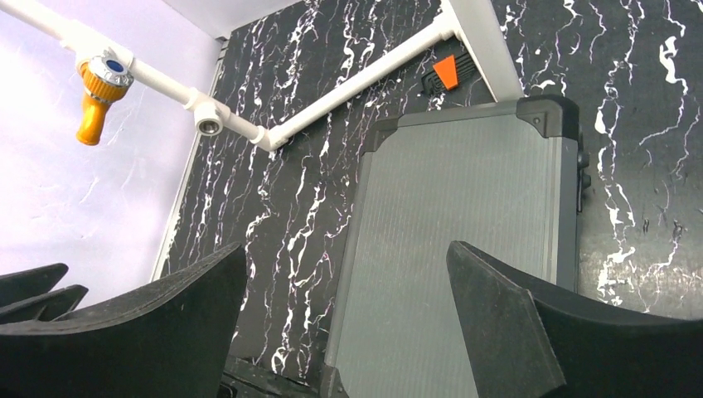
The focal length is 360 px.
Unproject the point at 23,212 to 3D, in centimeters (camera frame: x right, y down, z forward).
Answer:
(-59.2, 1.8, 64.1)

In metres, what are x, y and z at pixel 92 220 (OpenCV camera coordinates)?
(-0.530, 0.036, 0.726)

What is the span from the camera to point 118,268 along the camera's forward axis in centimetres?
76.4

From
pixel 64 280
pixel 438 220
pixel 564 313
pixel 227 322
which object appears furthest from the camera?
pixel 64 280

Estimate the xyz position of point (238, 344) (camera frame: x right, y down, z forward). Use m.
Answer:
(-0.179, 0.223, 0.562)

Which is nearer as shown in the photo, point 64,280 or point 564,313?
point 564,313

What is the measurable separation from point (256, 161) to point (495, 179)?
1.566 ft

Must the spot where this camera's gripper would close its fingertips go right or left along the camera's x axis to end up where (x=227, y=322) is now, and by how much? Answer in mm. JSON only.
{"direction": "left", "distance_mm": 42}

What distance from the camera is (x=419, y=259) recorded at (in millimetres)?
330

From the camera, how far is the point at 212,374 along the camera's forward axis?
112 millimetres

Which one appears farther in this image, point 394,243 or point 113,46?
point 113,46

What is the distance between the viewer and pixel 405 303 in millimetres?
324

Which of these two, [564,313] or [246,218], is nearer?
[564,313]

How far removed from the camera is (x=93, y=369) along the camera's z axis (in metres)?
0.061

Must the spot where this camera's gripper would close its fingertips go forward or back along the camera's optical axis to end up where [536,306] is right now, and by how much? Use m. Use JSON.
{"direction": "back", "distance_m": 0.070}

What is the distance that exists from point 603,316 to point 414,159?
0.303m

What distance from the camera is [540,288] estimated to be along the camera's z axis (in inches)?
3.59

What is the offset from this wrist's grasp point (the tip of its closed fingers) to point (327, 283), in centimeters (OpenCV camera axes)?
(-3.2, 9.4, 35.3)

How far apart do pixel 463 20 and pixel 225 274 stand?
0.806ft

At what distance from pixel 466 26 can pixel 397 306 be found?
23.9cm

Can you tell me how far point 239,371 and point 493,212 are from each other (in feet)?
1.483

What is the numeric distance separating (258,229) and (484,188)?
0.412 meters

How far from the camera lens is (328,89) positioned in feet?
2.045

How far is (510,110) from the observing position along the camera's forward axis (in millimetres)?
323

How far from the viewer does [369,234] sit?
36.9 cm

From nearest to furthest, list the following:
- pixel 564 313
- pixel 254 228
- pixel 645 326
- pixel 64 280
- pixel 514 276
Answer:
pixel 645 326
pixel 564 313
pixel 514 276
pixel 254 228
pixel 64 280

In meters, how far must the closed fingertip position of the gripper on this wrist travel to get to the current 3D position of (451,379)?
0.198
